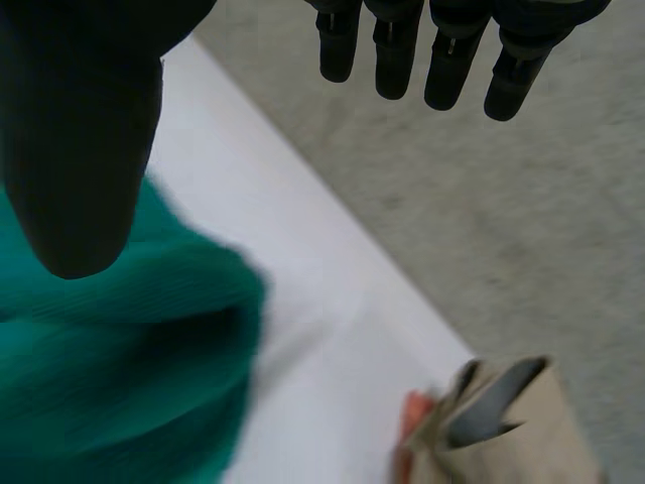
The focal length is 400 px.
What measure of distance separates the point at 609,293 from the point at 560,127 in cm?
24.7

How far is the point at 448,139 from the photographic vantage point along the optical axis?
61.6 centimetres

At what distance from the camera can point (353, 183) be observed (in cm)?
69.5

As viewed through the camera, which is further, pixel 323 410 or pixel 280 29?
pixel 280 29

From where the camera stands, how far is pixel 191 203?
0.399m

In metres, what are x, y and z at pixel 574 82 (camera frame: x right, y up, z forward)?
(0.348, 0.213, 0.535)

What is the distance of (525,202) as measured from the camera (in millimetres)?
586

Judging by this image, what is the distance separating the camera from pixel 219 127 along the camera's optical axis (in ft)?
1.853

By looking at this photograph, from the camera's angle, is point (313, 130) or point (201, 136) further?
point (313, 130)

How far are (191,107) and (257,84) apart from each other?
0.225m

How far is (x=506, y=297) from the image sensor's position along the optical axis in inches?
24.44

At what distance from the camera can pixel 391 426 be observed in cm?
37.5

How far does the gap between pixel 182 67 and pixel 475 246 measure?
546mm

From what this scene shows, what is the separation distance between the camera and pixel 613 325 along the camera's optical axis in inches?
22.26

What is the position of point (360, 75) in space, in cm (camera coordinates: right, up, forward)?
(6.8, 27.1, 65.6)

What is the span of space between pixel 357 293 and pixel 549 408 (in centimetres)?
24.2

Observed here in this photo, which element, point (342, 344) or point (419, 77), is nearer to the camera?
point (342, 344)

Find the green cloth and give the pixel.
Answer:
(112,383)
